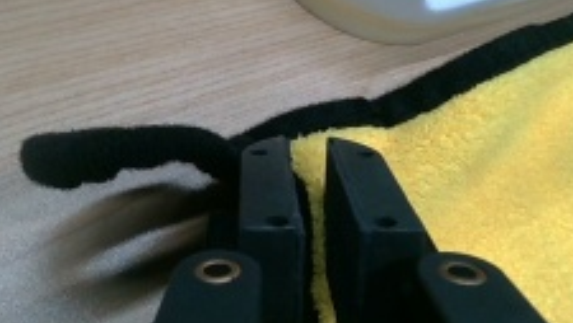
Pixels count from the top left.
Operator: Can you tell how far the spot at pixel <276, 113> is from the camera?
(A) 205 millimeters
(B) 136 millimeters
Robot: B
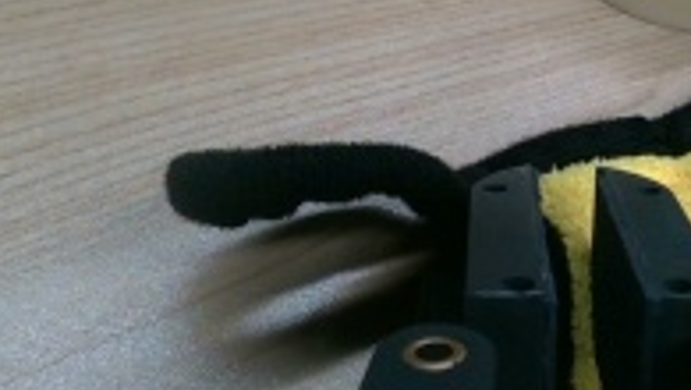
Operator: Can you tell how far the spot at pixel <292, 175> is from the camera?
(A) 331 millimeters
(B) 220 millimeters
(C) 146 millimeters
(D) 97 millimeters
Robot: D
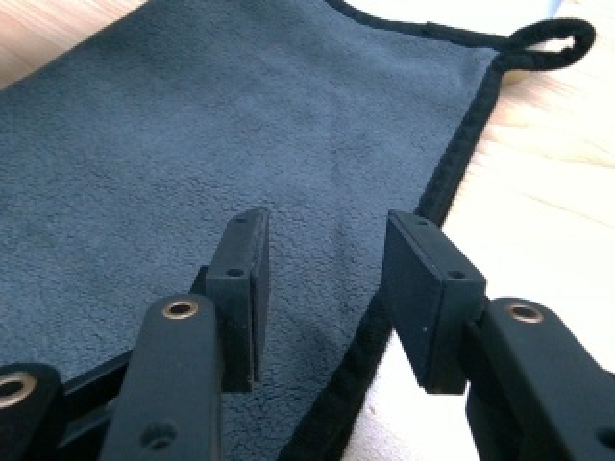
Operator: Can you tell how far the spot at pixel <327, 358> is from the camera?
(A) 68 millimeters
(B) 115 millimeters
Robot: B
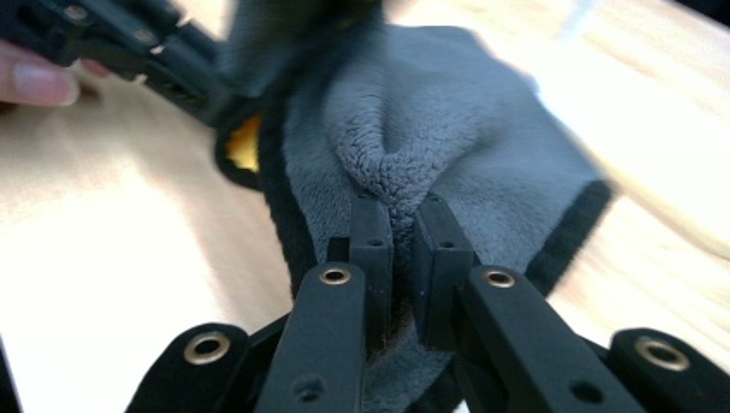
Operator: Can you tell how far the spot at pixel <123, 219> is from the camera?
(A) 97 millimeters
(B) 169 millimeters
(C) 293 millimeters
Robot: B
